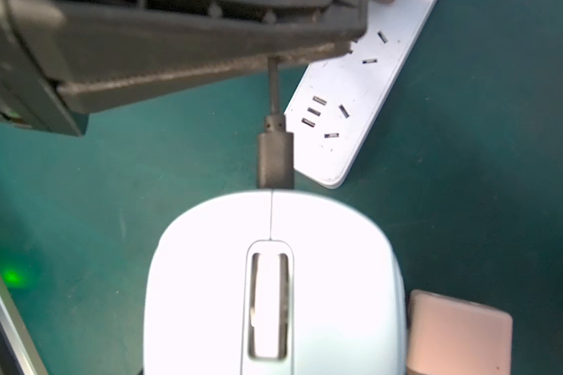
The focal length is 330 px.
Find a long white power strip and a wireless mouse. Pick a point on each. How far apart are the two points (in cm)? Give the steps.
Long white power strip: pixel (344, 86), depth ~ 17.7 cm
Wireless mouse: pixel (275, 299), depth ~ 6.9 cm
Offset in the image plane ~ 8.4 cm
Depth offset = 17.7 - 6.9 = 10.8 cm
Distance = sqrt(offset in the image plane**2 + depth offset**2) = sqrt(8.4**2 + 10.8**2) = 13.7 cm
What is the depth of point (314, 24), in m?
0.09
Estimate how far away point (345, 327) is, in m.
0.07
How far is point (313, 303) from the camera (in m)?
0.07
